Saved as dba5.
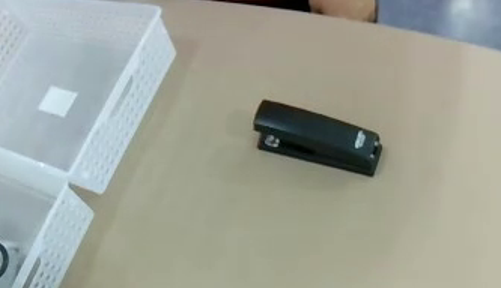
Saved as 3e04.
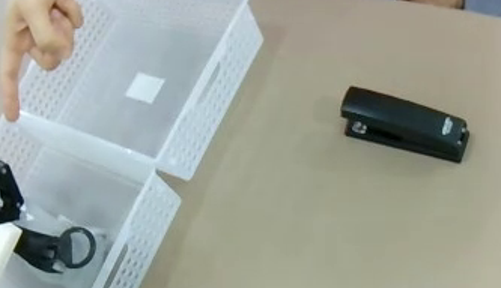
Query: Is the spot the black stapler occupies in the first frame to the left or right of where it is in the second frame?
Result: left
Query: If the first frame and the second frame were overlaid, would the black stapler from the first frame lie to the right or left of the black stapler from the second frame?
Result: left
